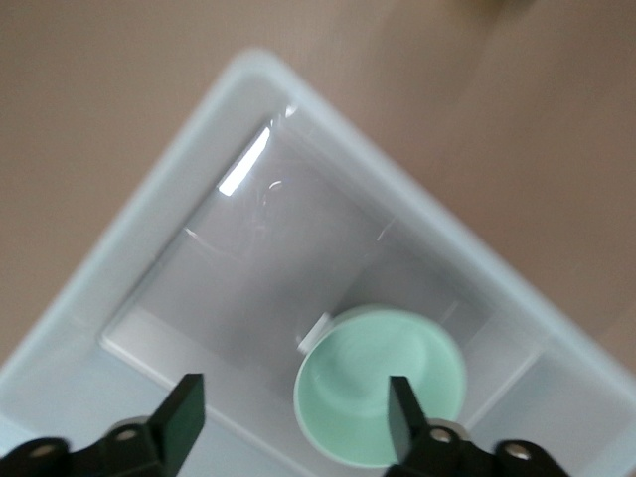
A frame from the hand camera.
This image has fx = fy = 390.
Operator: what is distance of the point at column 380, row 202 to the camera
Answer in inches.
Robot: 11.1 inches
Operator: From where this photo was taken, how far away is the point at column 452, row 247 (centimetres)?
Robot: 29.3 centimetres
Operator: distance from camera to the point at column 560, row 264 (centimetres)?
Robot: 30.2 centimetres
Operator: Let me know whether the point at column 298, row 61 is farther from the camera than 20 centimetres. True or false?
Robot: True
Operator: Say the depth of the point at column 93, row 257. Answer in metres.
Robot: 0.277 metres
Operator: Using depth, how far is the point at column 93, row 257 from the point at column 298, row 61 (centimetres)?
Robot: 20.1 centimetres
